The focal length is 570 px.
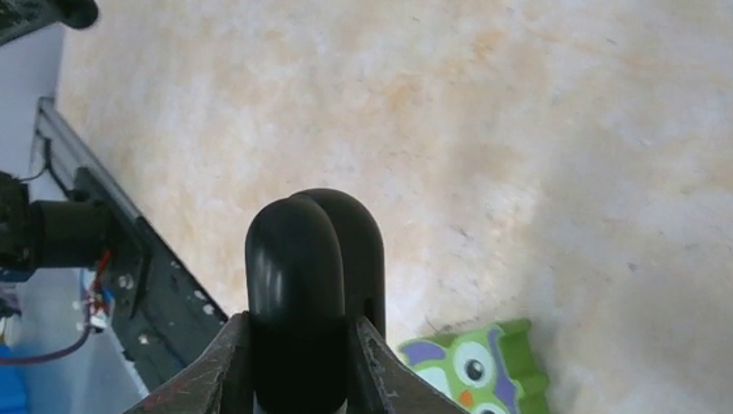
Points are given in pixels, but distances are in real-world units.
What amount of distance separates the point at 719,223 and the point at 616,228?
3.0cm

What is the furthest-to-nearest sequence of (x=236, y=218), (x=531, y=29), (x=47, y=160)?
(x=47, y=160), (x=236, y=218), (x=531, y=29)

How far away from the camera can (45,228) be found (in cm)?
46.9

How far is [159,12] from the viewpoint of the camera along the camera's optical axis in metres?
0.467

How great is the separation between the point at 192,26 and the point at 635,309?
363mm

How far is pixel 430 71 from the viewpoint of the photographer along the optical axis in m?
0.259

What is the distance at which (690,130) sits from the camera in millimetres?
185

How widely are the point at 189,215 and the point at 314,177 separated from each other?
14.7 cm

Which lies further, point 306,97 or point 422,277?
point 306,97

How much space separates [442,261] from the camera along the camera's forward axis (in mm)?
250

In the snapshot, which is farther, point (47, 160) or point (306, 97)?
point (47, 160)

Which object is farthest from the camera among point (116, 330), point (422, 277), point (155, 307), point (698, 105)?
point (116, 330)

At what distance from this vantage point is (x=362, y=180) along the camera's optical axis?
28.8 centimetres

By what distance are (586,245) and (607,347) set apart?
0.117ft

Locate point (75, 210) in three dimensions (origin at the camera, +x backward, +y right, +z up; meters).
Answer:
(-0.493, -0.263, -0.002)

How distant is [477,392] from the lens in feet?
0.692

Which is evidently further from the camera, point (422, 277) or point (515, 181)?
point (422, 277)

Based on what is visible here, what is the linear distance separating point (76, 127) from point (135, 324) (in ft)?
0.894

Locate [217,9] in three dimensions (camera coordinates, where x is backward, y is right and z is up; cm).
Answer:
(-39.8, -10.5, 13.7)

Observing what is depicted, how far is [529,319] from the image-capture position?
0.219m

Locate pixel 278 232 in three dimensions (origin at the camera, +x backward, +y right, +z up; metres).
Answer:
(-0.131, -0.021, -0.006)

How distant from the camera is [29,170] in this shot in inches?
29.54

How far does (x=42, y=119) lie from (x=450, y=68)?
642 millimetres
